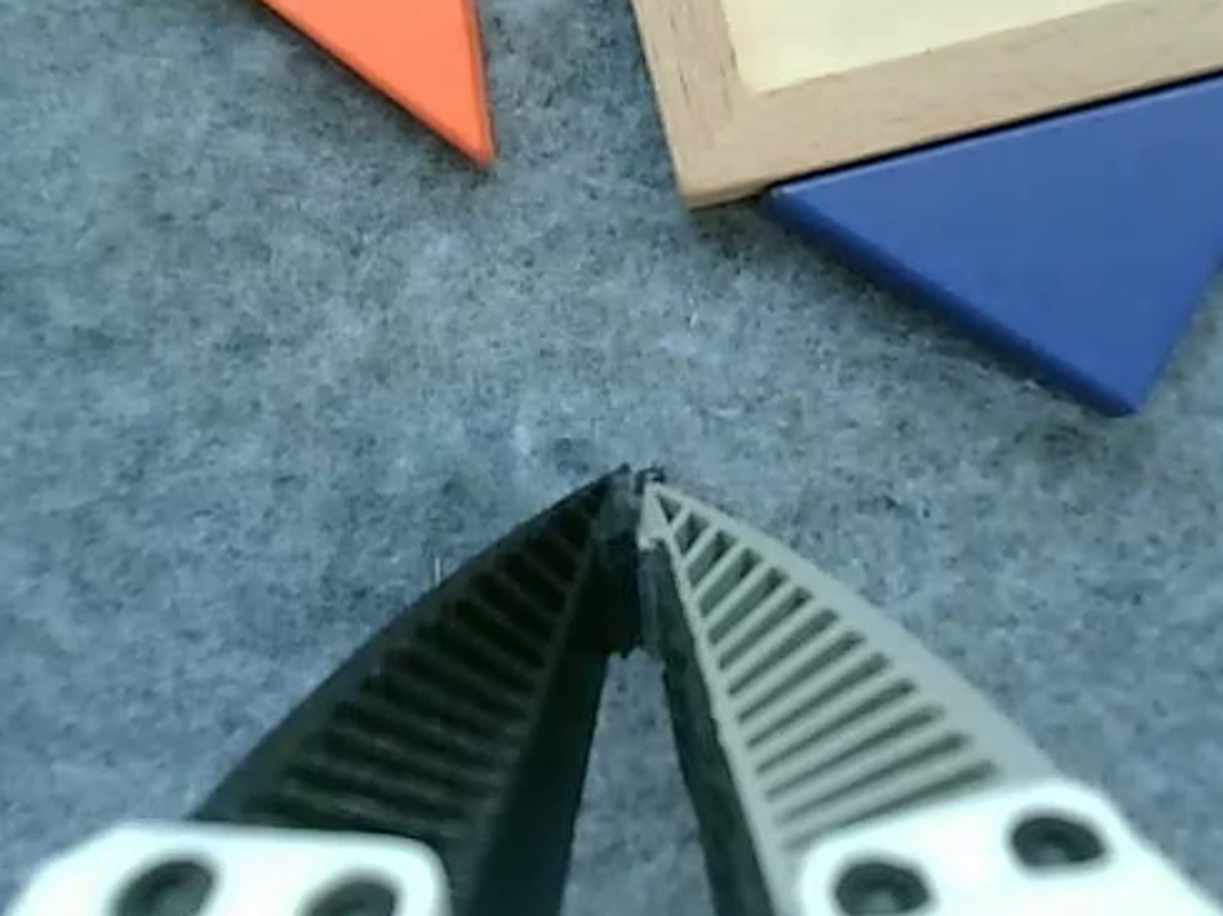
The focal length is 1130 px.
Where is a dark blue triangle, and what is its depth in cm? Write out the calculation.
Location: (1066, 226)
Edge pixels: (1046, 117), (1120, 413)
Size in pixels = sqrt((1120 - 1046)^2 + (413 - 117)^2) = 305 px
True size: about 3.3 cm
Depth = focal length * true size / size in pixels = 1130 * 3.3 / 305 = 12.2 cm
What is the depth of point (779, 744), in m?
0.083
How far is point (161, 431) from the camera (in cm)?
13.4
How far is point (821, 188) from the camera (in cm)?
12.5
